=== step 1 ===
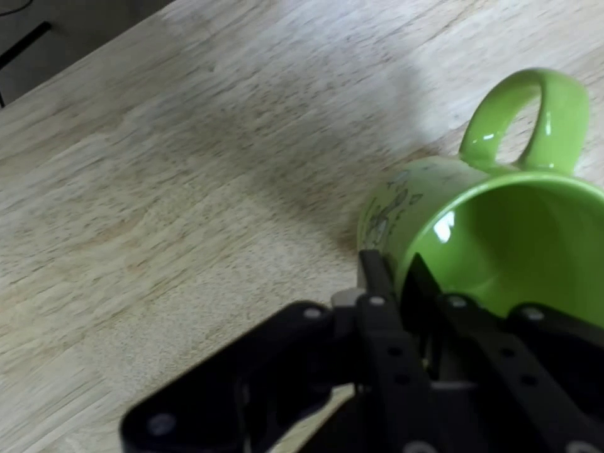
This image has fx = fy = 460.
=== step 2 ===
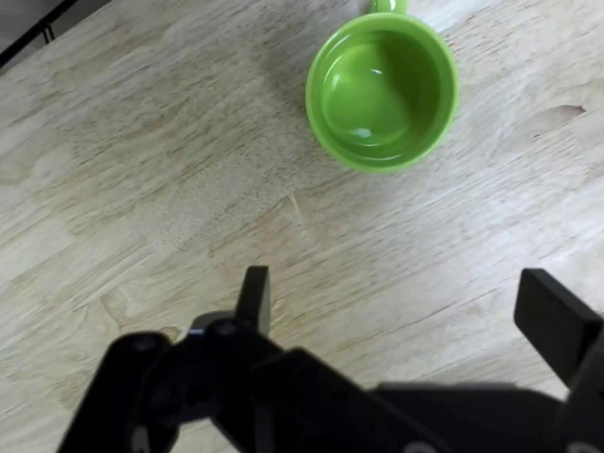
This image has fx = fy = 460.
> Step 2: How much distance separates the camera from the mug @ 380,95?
Roughly 33.7 centimetres from the viewpoint.
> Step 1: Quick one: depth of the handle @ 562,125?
Depth: 16.3 centimetres.
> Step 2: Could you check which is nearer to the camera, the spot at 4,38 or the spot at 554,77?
Closer: the spot at 554,77
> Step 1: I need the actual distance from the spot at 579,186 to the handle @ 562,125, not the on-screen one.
Roughly 3.1 centimetres.
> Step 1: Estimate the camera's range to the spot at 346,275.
Close to 28.7 centimetres.
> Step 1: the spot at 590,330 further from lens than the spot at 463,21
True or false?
False
